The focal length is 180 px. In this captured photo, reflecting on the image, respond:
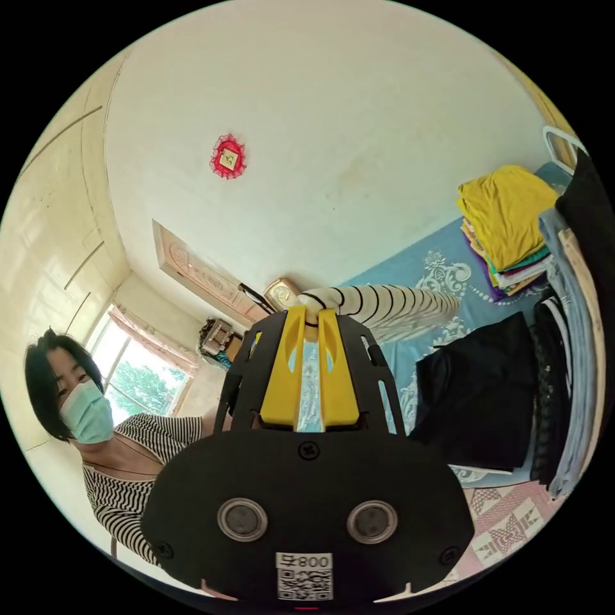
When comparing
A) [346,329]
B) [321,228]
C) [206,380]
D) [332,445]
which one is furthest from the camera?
[206,380]

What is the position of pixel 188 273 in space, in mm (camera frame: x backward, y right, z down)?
(-1967, -1572, -497)

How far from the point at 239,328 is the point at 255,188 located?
2177mm

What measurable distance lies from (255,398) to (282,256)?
118.1cm

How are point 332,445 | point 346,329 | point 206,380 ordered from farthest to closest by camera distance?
point 206,380, point 346,329, point 332,445

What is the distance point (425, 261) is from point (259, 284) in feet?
4.18

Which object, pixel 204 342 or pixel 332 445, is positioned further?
pixel 204 342

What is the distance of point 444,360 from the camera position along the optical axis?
36.2 centimetres

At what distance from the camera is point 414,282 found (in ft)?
2.15

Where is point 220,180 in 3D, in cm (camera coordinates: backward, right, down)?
(-79.4, -52.0, -75.4)

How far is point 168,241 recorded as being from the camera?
1.51 m

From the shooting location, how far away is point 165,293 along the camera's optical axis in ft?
8.43

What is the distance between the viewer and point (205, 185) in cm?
83.2

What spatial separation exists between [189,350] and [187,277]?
143.3cm

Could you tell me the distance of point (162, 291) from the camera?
2554 millimetres

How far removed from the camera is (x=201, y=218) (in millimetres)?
1070

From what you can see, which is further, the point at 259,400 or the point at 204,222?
the point at 204,222

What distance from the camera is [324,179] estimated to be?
26.86 inches

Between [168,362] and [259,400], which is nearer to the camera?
[259,400]

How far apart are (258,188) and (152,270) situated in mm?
2512

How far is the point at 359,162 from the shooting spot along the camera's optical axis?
0.57 metres

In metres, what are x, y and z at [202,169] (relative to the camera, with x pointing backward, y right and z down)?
(-0.740, -0.637, -0.839)

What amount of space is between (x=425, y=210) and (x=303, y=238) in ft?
2.20
